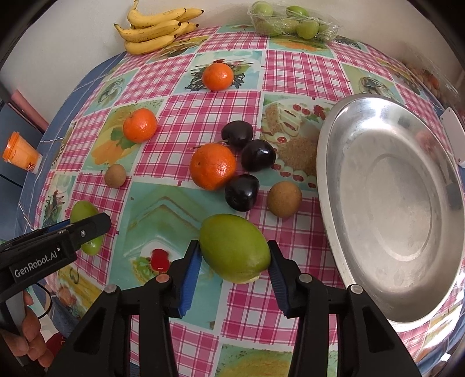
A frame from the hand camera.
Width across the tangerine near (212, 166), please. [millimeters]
34 mm

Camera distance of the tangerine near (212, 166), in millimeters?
124 mm

